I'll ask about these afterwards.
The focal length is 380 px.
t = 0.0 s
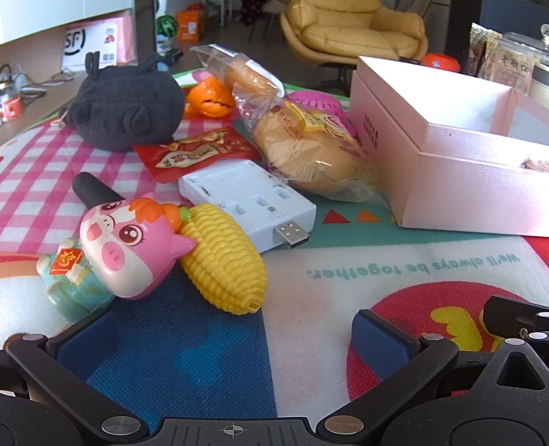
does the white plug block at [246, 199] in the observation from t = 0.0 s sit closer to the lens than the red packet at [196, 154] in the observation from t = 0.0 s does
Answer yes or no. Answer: Yes
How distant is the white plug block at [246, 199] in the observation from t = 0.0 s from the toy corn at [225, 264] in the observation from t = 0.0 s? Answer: 2.4 inches
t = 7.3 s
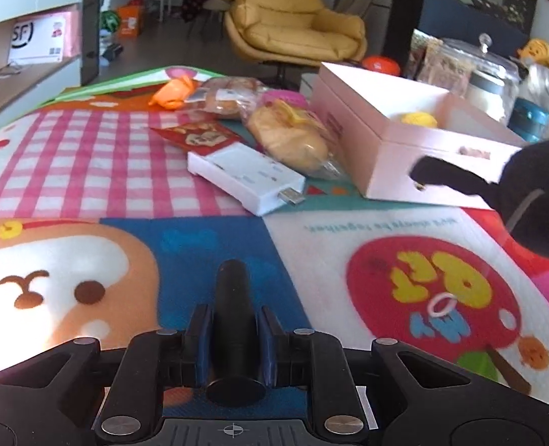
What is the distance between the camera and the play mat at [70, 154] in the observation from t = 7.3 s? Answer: 10.7 inches
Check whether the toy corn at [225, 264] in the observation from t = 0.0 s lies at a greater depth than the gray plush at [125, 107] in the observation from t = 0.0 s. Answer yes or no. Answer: No
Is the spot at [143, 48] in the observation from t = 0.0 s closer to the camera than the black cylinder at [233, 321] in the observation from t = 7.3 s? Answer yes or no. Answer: No
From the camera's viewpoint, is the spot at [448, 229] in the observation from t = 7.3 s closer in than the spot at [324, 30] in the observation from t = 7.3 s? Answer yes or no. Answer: Yes
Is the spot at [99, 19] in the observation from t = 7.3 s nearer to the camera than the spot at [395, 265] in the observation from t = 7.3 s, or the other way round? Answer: The spot at [395, 265] in the observation from t = 7.3 s
